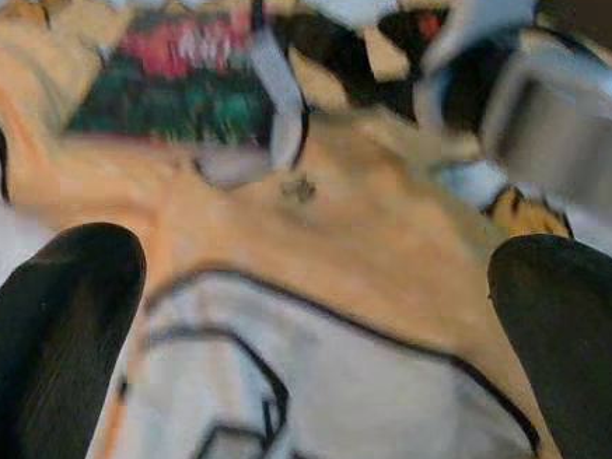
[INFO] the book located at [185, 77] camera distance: 42 cm
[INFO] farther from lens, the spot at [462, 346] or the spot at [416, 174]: The spot at [416, 174]
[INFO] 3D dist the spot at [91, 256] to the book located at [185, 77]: 36 cm
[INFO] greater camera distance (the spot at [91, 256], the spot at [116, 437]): The spot at [116, 437]
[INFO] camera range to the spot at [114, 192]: 33 cm
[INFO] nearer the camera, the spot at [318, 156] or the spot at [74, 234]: The spot at [74, 234]
